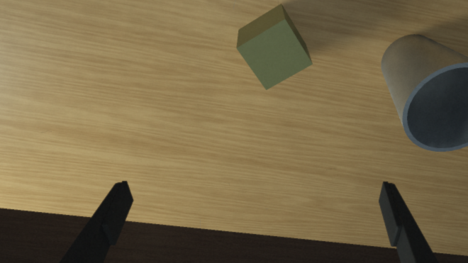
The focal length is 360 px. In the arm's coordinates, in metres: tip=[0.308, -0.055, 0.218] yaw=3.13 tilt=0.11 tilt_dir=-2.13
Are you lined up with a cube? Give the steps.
Cube: pixel (273, 47)
Where the gripper would land: (254, 67)
Error right in the image ≈ 0.013 m
Error up in the image ≈ 0.014 m
Image right, in the arm's axes = (cos(yaw), sin(yaw)) = (cos(3.13), sin(3.13)) = (-1.000, 0.012)
Image up, in the arm's axes = (-sin(yaw), cos(yaw)) = (-0.012, -1.000)
Move = error right · image right + error up · image up = 0.013 · (-1.000, 0.012) + 0.014 · (-0.012, -1.000) = (-0.013, -0.014) m
Goal = tip + move = (0.308, -0.055) + (-0.013, -0.014) = (0.295, -0.069) m
Distance to move = √((-0.013)² + (-0.014)²) = 0.019 m
Lined up (within 0.02 m)? 0.019 < 0.02, so yes
